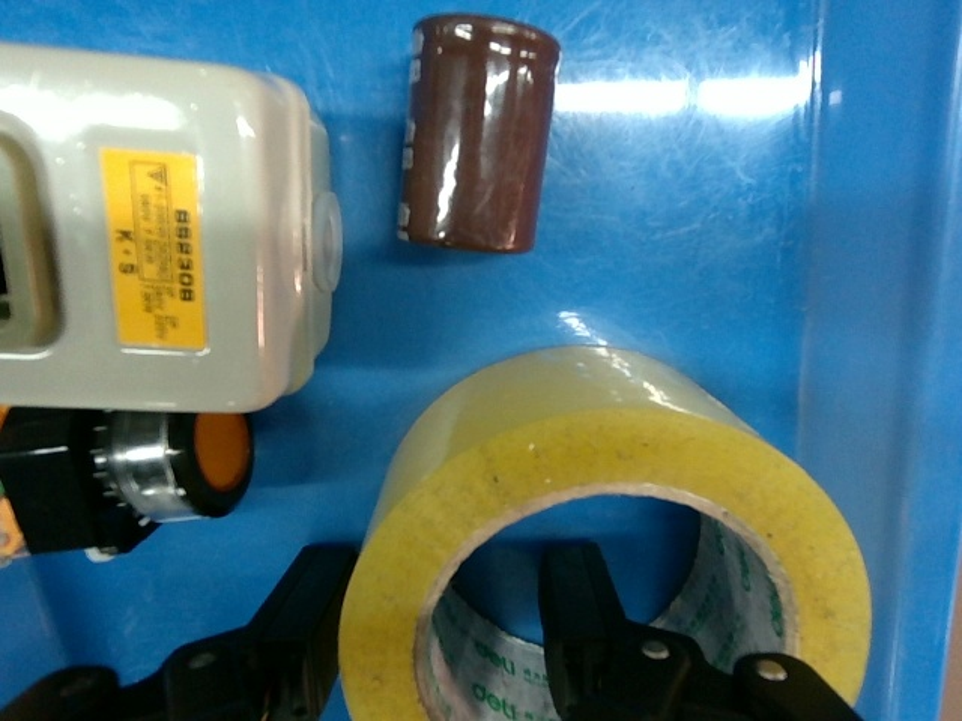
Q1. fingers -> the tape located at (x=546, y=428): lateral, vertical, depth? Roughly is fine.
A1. right by 0.02 metres, up by 0.06 metres and back by 0.06 metres

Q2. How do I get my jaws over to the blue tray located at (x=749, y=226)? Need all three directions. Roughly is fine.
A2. right by 0.07 metres, up by 0.10 metres and back by 0.01 metres

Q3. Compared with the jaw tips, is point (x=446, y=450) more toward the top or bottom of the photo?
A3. top

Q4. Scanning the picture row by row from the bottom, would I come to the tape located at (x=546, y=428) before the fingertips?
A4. no

